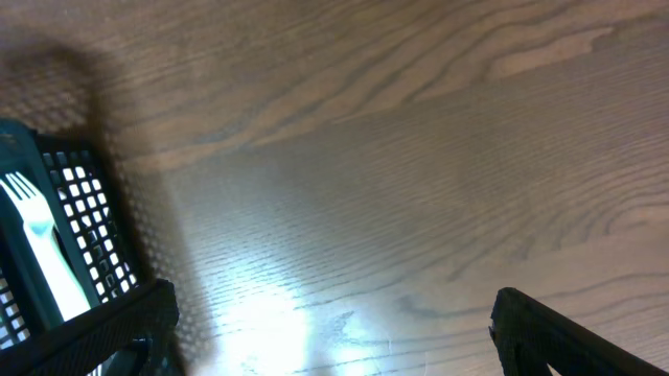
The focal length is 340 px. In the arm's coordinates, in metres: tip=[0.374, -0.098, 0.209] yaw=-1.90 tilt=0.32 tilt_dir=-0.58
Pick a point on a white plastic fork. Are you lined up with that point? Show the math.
White plastic fork: at (28, 200)
Where the gripper would land: (313, 195)
Offset right in the picture ~ -0.239 m
Offset up in the picture ~ 0.001 m
Picture right, in the arm's axes = (cos(yaw), sin(yaw)) = (cos(-1.90), sin(-1.90)) = (-0.323, -0.946)
Picture up, in the arm's axes = (-sin(yaw), cos(yaw)) = (0.946, -0.323)
Move = offset right * picture right + offset up * picture up = -0.239 * (-0.323, -0.946) + 0.001 * (0.946, -0.323) = (0.078, 0.226) m
Target = tip + move = (0.374, -0.098) + (0.078, 0.226) = (0.452, 0.128) m
Distance to move = sqrt(0.078**2 + 0.226**2) = 0.239 m
Lined up (within 0.02 m)? 0.239 >= 0.02, so no
